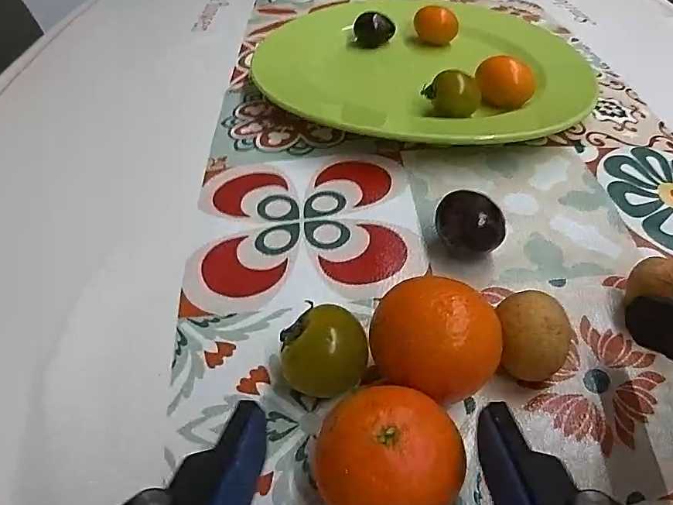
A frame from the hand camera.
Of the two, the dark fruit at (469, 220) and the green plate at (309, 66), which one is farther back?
I'd go with the green plate.

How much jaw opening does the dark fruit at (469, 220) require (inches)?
My estimate is 1.1 in.

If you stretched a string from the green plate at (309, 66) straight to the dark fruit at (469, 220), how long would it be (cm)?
Roughly 17.3 cm in a straight line.

